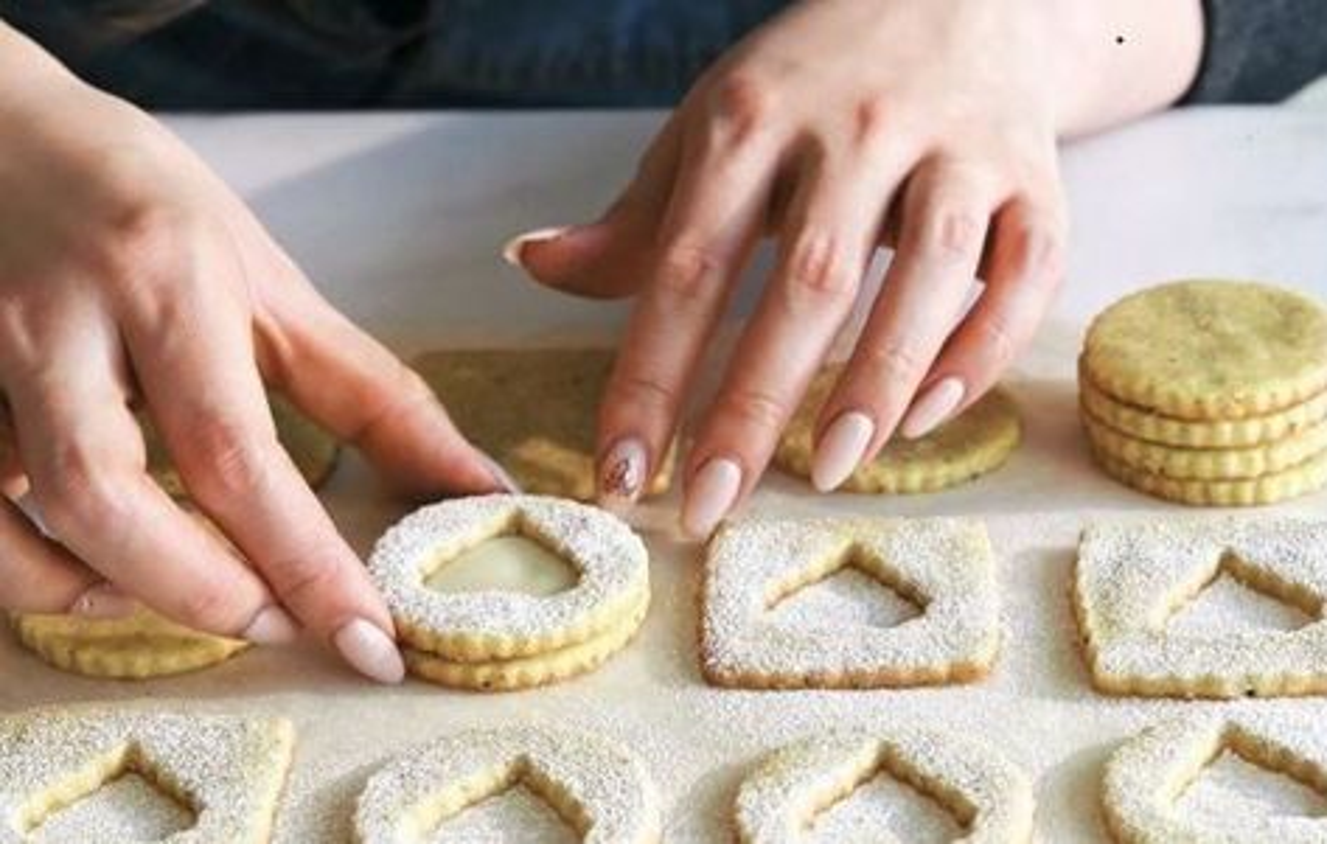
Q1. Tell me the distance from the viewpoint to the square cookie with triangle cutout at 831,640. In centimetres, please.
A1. Roughly 71.7 centimetres.

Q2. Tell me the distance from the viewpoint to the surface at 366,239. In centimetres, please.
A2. Roughly 88.1 centimetres.

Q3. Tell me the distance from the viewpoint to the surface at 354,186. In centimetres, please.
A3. Roughly 90.2 centimetres.

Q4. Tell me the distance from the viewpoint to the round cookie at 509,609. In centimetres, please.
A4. Roughly 71.9 centimetres.

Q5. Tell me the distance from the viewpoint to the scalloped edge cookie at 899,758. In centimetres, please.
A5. Roughly 68.7 centimetres.

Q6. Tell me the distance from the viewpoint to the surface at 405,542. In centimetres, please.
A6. Roughly 73.8 centimetres.

